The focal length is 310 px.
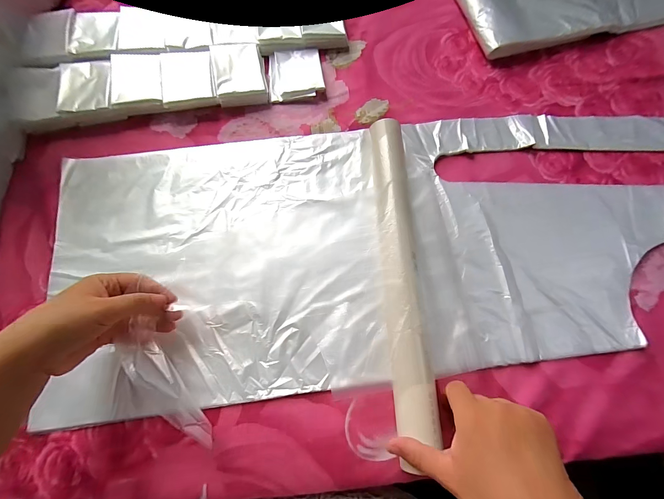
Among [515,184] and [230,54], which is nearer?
[515,184]

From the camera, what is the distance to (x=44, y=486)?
28.3 cm

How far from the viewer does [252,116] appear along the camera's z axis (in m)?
0.419

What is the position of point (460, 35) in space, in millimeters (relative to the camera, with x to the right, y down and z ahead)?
(190, -317, 459)

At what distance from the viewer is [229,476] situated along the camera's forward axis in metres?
0.291

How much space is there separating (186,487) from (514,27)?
68.0 centimetres

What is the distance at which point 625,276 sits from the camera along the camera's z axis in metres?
0.340

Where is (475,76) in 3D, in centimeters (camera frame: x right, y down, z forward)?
(20.2, -24.4, 43.8)

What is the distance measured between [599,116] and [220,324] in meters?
0.543

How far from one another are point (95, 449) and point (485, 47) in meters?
0.664

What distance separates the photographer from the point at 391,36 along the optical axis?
0.462 m

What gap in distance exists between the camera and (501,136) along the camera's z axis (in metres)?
0.401

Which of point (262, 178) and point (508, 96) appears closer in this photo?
point (262, 178)

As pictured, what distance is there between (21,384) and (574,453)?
469 millimetres

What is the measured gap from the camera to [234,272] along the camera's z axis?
33.7 centimetres

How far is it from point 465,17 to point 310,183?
35.6 cm

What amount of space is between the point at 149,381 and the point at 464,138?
0.434 meters

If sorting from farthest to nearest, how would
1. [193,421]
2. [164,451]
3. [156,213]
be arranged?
1. [156,213]
2. [164,451]
3. [193,421]

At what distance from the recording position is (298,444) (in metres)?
0.298

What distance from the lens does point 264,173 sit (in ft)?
1.266

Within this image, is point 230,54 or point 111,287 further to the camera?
point 230,54

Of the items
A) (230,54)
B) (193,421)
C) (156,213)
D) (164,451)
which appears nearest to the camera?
(193,421)

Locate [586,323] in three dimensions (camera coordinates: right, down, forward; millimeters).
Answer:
(265, 77, 323)
